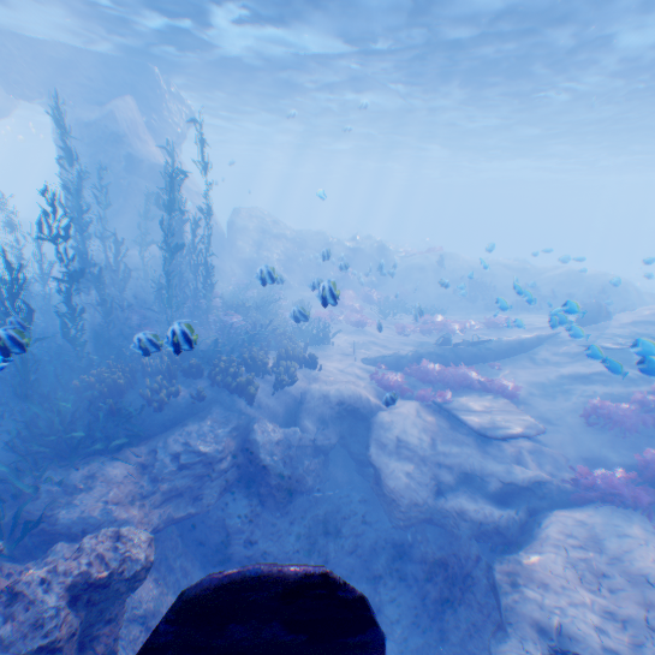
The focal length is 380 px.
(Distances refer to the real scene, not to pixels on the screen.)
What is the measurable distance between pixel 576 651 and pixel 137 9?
75.3 ft

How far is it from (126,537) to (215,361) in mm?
6382

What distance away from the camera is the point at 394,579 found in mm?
10868

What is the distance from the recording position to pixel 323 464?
1166cm

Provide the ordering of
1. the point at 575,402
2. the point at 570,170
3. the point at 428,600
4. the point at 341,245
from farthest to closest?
1. the point at 570,170
2. the point at 341,245
3. the point at 575,402
4. the point at 428,600

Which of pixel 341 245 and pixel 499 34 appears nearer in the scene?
pixel 499 34

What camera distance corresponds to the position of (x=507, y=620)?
6.59 meters

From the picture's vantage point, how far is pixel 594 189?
76634 millimetres

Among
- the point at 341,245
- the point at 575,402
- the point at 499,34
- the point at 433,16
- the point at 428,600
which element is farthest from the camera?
the point at 341,245

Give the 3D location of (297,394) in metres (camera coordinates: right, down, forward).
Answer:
(-0.97, 2.14, 12.02)

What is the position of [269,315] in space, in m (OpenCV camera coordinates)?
(-2.78, -0.54, 18.25)

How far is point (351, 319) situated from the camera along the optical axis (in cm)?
2124

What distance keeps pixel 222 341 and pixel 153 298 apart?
6.17 m

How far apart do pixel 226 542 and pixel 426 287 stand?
69.4ft

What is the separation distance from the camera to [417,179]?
80633 mm

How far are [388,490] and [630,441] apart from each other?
6841 millimetres

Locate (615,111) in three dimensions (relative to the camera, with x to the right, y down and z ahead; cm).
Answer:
(1793, -1345, 2506)

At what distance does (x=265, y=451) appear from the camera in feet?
33.5

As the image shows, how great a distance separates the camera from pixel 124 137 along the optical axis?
18.7m

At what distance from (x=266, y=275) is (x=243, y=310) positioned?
686 cm

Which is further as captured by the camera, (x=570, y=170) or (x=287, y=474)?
(x=570, y=170)

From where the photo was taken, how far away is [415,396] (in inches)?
509

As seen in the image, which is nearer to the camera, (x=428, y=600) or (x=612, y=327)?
(x=428, y=600)
